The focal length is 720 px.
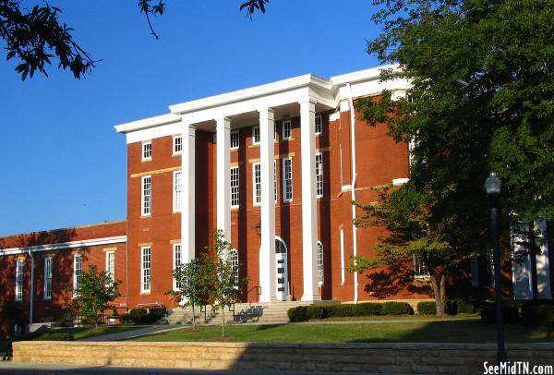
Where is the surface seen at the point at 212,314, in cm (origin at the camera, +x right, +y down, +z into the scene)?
(-340, 672, 3816)

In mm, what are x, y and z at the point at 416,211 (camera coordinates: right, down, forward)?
(6169, 1079, 31797)

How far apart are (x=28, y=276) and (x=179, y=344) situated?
3669 centimetres

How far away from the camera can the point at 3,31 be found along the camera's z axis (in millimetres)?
8828

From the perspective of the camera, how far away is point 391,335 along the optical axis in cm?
2384

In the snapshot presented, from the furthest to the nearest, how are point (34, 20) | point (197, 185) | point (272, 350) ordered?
point (197, 185) → point (272, 350) → point (34, 20)

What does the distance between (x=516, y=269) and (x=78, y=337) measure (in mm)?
21245

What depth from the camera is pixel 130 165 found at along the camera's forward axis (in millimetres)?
48219

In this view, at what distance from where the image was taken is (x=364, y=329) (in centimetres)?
2603

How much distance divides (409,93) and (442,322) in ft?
28.1

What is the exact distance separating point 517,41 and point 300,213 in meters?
22.2

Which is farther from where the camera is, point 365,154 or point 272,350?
point 365,154

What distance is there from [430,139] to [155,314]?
74.9 ft

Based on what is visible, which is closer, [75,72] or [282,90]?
[75,72]

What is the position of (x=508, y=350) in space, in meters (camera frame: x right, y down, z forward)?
(4.89, 3.45, 15.26)

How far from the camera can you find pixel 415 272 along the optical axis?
34.2 m

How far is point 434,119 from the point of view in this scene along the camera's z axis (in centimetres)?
2228

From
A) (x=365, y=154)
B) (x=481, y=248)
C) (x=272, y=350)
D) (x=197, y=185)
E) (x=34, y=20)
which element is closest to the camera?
(x=34, y=20)

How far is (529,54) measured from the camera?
19.6 meters

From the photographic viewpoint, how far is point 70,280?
51.1 meters

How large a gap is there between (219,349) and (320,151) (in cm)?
2162

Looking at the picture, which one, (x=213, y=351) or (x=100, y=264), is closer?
(x=213, y=351)

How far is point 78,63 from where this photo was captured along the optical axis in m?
8.88
